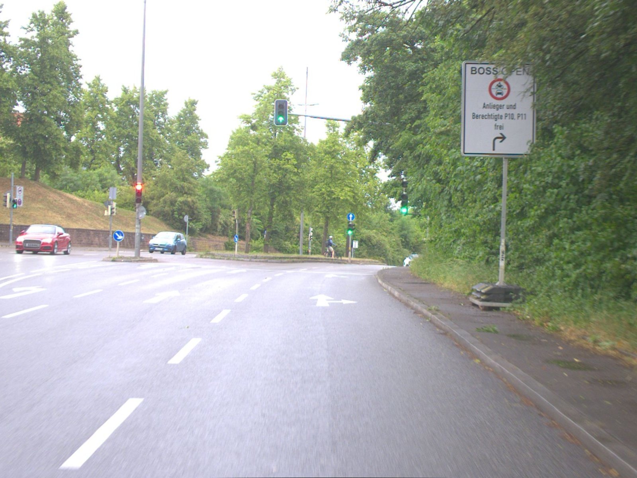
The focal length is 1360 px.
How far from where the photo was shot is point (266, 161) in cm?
7865

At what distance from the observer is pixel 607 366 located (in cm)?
1340

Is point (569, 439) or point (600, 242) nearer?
point (569, 439)

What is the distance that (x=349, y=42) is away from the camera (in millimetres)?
45700

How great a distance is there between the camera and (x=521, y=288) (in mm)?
22379

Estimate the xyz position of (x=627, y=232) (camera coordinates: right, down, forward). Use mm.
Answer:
(3971, -85, 17541)

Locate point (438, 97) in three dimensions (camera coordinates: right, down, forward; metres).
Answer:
(3.61, -4.20, 40.82)

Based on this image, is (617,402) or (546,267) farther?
(546,267)

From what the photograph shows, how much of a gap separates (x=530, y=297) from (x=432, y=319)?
2.23 meters

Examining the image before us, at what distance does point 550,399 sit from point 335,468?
3.15 meters

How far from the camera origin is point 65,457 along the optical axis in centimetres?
849

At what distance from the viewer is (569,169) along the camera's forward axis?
2017cm

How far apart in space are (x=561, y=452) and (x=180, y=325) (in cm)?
1065

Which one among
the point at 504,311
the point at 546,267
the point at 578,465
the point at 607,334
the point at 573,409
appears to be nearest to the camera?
the point at 578,465

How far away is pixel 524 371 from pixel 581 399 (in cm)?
228

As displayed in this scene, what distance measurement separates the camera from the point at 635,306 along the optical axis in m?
15.8

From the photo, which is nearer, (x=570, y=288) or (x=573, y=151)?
(x=570, y=288)

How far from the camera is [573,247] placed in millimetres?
19919

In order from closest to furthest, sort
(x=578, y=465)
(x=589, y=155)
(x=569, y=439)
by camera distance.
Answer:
1. (x=578, y=465)
2. (x=569, y=439)
3. (x=589, y=155)

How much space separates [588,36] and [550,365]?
3806 millimetres

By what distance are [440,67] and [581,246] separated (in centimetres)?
2517

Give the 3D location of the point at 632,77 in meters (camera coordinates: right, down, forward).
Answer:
(4.02, -2.05, 17.47)

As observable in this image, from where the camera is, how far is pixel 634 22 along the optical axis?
43.7 ft
